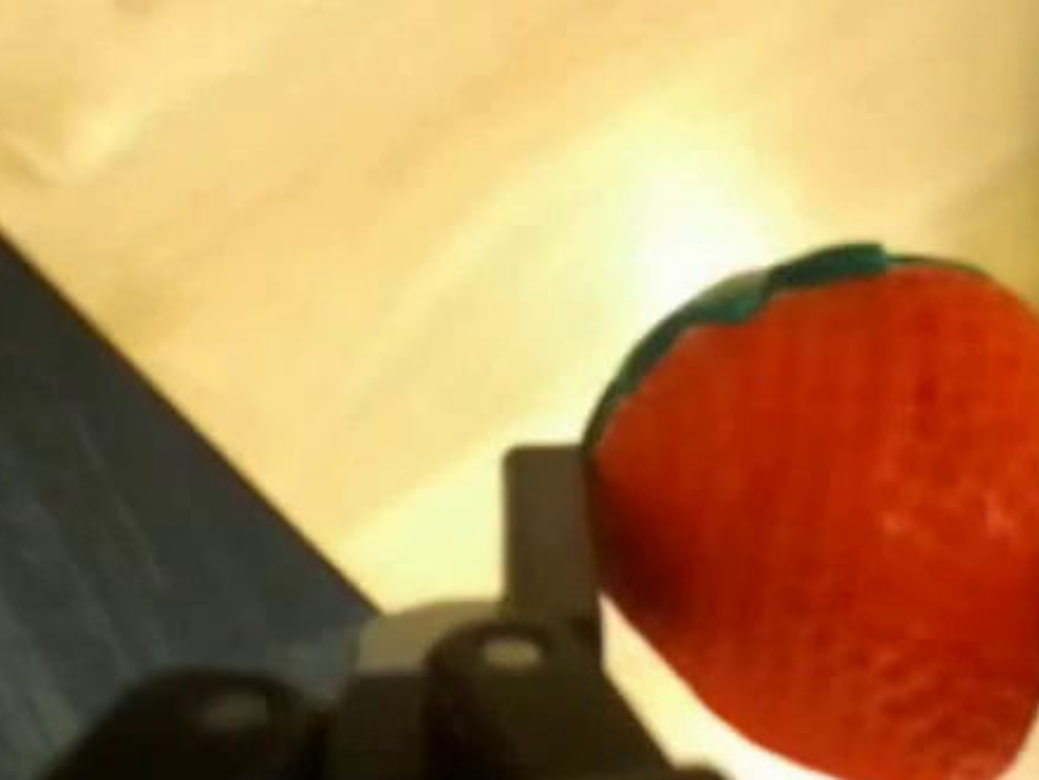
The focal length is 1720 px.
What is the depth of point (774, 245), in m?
0.302
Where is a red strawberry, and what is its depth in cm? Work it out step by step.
Location: (833, 433)
Edges: (772, 748), (891, 259)
Span in the image = √((891 − 772)² + (748 − 259)²) = 503 px
Real span ≈ 4.6 cm
Distance = focal length × real span / span in the image = 1720 × 4.6 / 503 = 15.7 cm
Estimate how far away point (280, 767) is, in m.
0.111
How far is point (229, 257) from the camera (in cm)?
28.6
